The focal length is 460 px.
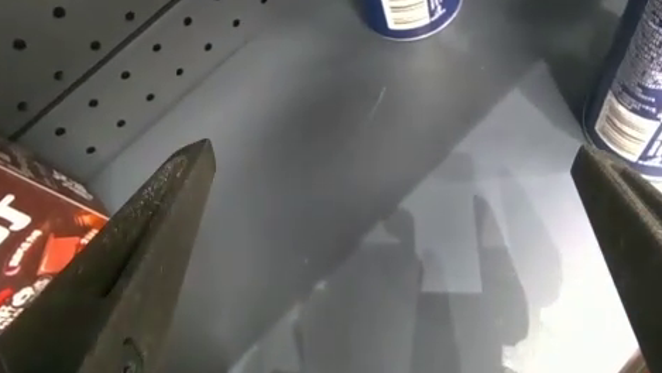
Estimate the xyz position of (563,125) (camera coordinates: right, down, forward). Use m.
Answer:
(0.121, -0.032, 0.235)

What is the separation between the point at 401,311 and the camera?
0.713 feet

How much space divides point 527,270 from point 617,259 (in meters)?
0.117

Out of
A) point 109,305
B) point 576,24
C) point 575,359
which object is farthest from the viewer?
point 576,24

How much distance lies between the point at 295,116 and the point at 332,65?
0.134 feet

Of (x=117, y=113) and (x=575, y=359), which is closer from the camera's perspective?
(x=575, y=359)

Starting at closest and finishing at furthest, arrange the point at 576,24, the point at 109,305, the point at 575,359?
the point at 109,305, the point at 575,359, the point at 576,24

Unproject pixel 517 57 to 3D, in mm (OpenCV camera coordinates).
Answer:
(106, -74, 259)

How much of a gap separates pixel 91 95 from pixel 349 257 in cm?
17.2

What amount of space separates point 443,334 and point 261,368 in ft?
0.285

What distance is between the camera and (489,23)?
0.274m

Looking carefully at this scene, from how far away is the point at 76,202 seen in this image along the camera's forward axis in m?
0.260

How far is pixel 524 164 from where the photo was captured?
23.2 centimetres

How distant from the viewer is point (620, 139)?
0.625 feet

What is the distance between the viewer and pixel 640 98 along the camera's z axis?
16.7 cm

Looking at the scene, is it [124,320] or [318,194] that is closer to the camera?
[124,320]

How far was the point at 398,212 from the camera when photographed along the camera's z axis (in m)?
0.238

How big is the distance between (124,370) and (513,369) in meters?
0.168

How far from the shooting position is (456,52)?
0.887ft

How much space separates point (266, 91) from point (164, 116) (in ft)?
0.229

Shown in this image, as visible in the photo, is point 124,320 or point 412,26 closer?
point 124,320

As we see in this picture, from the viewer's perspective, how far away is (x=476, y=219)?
22.6 centimetres

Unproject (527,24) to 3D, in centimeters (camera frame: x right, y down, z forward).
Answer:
(11.5, -9.5, 26.7)
